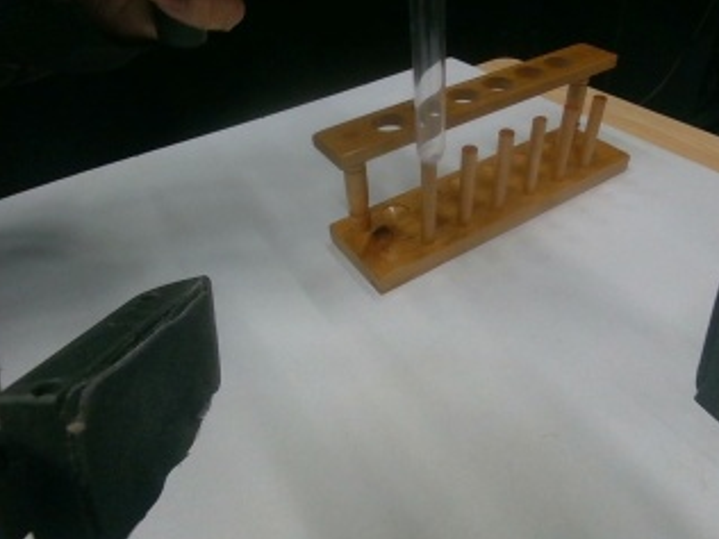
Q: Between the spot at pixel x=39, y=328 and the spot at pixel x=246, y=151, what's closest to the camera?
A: The spot at pixel x=39, y=328
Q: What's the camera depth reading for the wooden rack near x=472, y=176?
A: Around 301 mm
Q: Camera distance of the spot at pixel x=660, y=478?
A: Around 209 mm
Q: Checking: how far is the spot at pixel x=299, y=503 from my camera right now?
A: Around 223 mm
